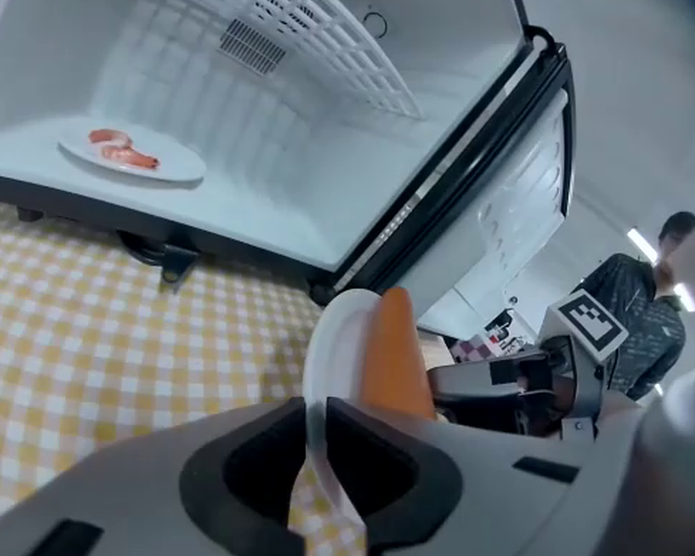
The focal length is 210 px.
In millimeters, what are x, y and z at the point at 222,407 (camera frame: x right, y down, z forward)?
(-81, 87, 113)

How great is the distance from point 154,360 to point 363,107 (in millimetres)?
403

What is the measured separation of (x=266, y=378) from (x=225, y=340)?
4.7 cm

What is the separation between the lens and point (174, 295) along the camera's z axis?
0.477 ft

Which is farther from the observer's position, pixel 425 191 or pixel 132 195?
pixel 425 191

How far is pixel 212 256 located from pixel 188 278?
4.9 cm

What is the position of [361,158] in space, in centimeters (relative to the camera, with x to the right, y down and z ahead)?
(2.3, -16.3, 27.7)

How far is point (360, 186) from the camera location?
0.27m

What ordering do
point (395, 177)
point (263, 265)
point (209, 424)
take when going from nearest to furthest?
point (209, 424), point (263, 265), point (395, 177)

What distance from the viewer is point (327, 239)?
0.29m

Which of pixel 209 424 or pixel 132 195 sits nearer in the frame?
pixel 209 424

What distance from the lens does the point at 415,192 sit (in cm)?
24.1

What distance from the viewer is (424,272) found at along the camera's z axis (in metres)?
0.26

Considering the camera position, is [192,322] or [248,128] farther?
[248,128]

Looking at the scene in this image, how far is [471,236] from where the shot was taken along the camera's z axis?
229 millimetres

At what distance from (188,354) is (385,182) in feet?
0.87

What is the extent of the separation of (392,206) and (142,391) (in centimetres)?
28.5

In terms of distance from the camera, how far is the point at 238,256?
19.3 cm

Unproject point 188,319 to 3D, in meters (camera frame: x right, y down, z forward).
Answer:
(-0.126, 0.032, 0.140)

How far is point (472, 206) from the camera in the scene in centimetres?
22.8

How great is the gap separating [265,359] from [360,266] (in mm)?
158

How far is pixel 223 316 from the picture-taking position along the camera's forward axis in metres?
0.17

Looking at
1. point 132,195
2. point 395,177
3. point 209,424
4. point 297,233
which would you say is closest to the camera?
point 209,424
